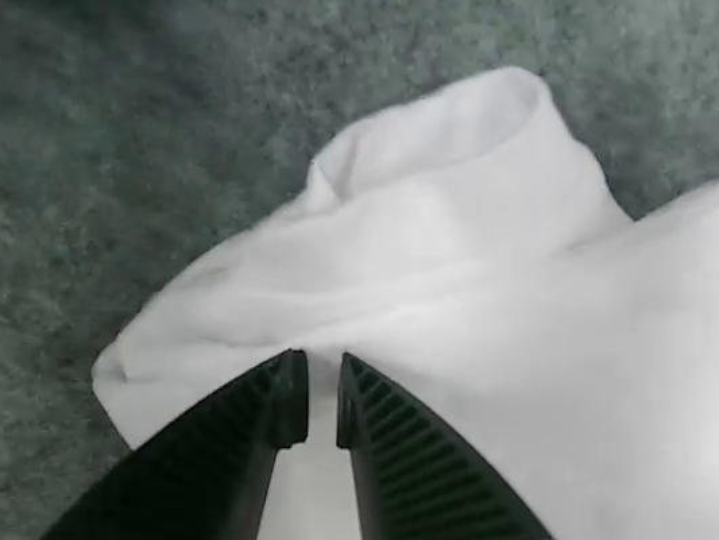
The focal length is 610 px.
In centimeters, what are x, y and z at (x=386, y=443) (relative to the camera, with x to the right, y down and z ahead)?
(0.5, 2.9, 10.4)

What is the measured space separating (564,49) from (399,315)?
2.65 inches

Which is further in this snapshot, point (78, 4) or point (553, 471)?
point (553, 471)

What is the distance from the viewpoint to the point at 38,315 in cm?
13.3

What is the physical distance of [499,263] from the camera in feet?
0.448

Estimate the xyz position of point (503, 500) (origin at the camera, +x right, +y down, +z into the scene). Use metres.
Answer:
(0.021, 0.033, 0.089)

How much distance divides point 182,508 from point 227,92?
0.081 m

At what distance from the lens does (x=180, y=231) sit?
13.2cm

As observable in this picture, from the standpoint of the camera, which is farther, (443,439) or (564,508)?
(564,508)

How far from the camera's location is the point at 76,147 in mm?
126

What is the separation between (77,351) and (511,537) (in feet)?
0.333

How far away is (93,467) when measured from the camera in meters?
0.143

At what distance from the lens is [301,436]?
123mm

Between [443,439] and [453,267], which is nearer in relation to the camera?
[443,439]

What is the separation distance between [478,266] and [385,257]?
2.2 cm

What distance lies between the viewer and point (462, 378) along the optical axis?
0.142m

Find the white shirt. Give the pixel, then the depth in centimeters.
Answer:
(511, 284), 13.9 centimeters

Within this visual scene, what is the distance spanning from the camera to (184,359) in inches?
5.11
